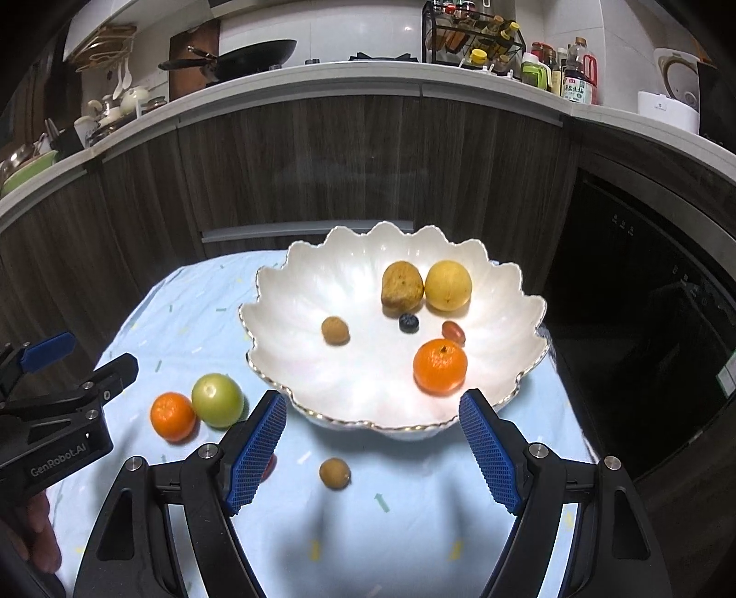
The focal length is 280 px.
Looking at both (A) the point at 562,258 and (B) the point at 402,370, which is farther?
(A) the point at 562,258

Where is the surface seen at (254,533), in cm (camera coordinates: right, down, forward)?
(-8.5, 15.5, 14.7)

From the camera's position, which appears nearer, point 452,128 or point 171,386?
point 171,386

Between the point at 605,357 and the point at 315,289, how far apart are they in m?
0.601

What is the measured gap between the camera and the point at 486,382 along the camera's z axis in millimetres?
230

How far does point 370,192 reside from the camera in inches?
24.07

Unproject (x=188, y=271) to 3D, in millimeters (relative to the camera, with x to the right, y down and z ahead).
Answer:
(-308, -77, 400)

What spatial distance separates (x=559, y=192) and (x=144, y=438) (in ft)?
2.982

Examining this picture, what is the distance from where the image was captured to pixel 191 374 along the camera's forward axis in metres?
0.253

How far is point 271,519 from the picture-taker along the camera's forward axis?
0.518 feet

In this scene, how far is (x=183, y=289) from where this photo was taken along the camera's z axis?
365mm

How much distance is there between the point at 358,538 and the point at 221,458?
14.2cm

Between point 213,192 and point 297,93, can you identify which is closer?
point 297,93

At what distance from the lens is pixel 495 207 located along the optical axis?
2.029ft

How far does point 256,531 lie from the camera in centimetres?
14.8

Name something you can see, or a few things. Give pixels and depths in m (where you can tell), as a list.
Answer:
- small red fruit [453, 332]
- small brown longan [335, 330]: 0.273 m
- blueberry [408, 322]: 0.290 m
- yellow fruit [447, 284]: 0.287 m
- brown fruit [401, 285]: 0.304 m
- white scalloped bowl [322, 405]

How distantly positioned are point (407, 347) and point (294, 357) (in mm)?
110

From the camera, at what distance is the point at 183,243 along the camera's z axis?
2.226 ft
